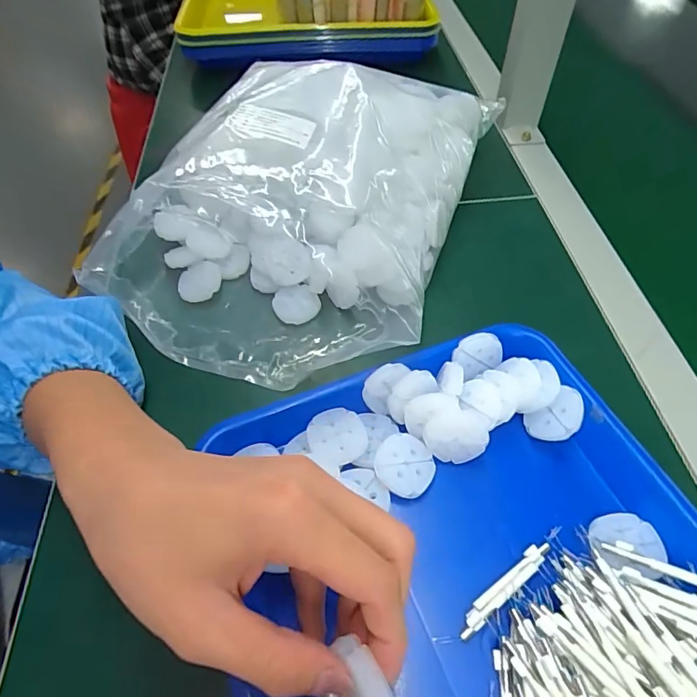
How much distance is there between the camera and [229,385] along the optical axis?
35.1 centimetres

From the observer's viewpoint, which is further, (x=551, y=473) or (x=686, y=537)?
(x=551, y=473)

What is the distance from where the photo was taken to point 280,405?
298 mm

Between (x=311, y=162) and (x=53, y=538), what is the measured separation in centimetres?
29.1

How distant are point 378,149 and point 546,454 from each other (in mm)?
248

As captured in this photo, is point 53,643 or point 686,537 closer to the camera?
point 686,537

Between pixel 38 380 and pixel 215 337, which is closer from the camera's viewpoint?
pixel 38 380

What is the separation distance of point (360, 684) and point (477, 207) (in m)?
0.40

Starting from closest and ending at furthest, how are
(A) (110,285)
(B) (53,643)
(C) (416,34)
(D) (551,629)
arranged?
(D) (551,629) → (B) (53,643) → (A) (110,285) → (C) (416,34)

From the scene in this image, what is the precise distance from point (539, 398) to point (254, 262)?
9.73 inches

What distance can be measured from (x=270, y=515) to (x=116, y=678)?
0.20 meters

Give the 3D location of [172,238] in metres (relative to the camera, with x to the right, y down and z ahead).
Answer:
(-0.153, -0.095, 0.414)

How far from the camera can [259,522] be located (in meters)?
0.17

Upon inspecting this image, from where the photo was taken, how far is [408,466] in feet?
0.92

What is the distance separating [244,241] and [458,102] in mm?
244

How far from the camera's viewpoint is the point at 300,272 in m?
0.39

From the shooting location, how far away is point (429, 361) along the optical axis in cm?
31.6

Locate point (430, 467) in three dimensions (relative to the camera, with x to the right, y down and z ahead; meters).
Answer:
(0.049, 0.071, 0.283)

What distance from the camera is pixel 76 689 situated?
0.883 ft

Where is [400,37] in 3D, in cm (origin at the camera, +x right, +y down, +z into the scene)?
(7.0, -41.5, 63.7)

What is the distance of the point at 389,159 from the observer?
1.214ft

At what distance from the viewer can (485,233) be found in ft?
1.51

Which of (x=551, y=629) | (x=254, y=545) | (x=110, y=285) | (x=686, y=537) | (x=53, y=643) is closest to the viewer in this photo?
(x=254, y=545)
